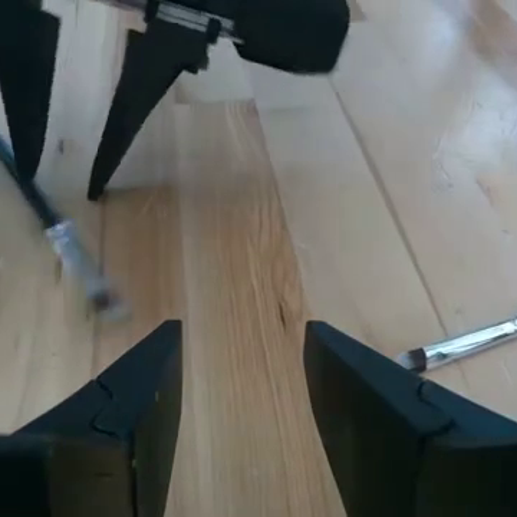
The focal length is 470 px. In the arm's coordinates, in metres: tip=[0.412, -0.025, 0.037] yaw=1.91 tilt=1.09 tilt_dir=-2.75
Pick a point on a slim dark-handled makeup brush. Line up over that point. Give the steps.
Slim dark-handled makeup brush: at (432, 356)
Spot straight below the gripper: (252, 421)
Error right in the picture ~ 0.061 m
Error up in the picture ~ 0.019 m
Picture right, in the arm's axes = (cos(yaw), sin(yaw)) = (cos(1.91), sin(1.91)) = (-0.333, 0.943)
Picture up, in the arm's axes = (-sin(yaw), cos(yaw)) = (-0.943, -0.333)
Move = error right * picture right + error up * picture up = 0.061 * (-0.333, 0.943) + 0.019 * (-0.943, -0.333) = (-0.038, 0.051) m
Goal = tip + move = (0.412, -0.025) + (-0.038, 0.051) = (0.374, 0.026) m
Distance to move = sqrt((-0.038)**2 + 0.051**2) = 0.064 m
Lined up to begin with (within 0.02 m)? 0.064 >= 0.02, so no
